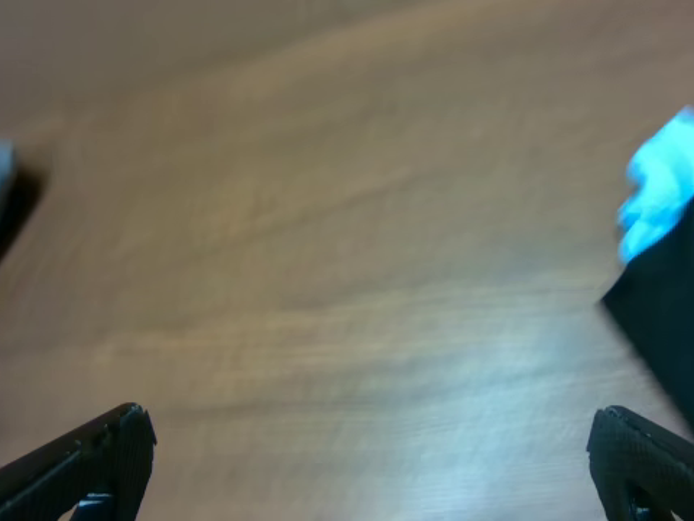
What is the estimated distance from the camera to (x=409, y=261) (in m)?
0.40

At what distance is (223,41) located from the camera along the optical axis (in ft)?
1.95

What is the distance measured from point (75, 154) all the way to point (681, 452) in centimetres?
72.2

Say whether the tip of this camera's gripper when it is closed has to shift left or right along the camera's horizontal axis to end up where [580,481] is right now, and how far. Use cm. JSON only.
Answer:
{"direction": "right", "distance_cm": 14.3}

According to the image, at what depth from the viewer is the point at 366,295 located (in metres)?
0.40

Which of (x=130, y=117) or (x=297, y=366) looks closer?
(x=297, y=366)

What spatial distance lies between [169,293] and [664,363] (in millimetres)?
421

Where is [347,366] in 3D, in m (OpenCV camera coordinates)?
(0.001, 0.084, 0.374)

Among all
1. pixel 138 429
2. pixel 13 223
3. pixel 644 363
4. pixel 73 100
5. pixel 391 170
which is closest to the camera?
pixel 138 429

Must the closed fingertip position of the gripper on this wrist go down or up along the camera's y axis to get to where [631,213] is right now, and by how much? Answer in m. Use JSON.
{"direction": "up", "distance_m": 0.069}

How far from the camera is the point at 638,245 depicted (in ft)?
1.07

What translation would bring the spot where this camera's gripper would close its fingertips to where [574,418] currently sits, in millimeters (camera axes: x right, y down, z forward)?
(147, 71, 208)

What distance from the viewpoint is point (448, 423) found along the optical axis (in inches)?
12.97

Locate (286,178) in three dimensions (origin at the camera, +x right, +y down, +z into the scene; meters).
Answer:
(-0.061, -0.084, 0.489)

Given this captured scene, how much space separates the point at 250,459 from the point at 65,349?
24.8cm

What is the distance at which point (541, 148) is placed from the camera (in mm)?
403

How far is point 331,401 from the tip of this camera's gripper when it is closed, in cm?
28.1

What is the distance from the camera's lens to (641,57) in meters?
0.41

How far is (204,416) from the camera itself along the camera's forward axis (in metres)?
0.40

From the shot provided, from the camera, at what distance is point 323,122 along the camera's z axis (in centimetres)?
51.0

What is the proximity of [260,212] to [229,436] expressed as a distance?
0.704 feet

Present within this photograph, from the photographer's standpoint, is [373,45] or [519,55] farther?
[373,45]

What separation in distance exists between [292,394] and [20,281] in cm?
38.5

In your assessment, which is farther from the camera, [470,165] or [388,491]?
[470,165]

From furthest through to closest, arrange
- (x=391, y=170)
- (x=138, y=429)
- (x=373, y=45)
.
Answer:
(x=373, y=45), (x=391, y=170), (x=138, y=429)

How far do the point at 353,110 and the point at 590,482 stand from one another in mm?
398

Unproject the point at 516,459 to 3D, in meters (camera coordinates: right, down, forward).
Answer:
(0.113, 0.132, 0.304)
